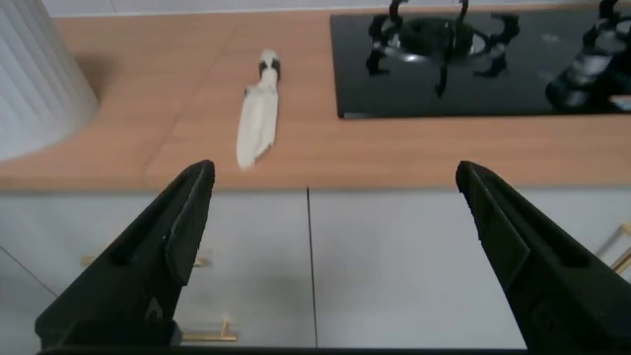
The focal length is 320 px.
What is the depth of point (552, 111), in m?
0.367
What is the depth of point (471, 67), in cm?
44.3
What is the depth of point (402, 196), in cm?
33.8
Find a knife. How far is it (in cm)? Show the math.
Position in the image: (258, 111)
Edge pixels: (241, 106), (277, 112)
Size in the image = √((277 − 241)² + (112 − 106)²) = 36 px
Physical size ≈ 4.0 cm
Distance from the camera = focal length × physical size ÷ size in the image = 320 × 4.0 ÷ 36 = 35.6 cm
